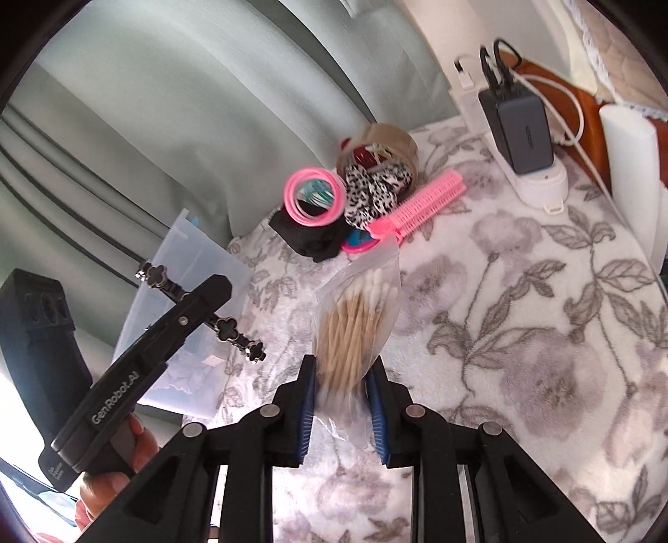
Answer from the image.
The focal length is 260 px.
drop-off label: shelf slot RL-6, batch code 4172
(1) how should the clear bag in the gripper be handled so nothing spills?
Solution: hold it gently and keep it upright so the sticks inside don't bend or fall out.
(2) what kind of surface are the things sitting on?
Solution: they're on a soft, pale fabric with a grey floral print.
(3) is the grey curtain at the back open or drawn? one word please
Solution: drawn
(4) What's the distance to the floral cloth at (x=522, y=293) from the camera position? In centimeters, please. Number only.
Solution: 14.3
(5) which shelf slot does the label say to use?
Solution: the label says to use shelf slot RL-6.
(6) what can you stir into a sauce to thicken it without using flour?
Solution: a cornstarch slurry
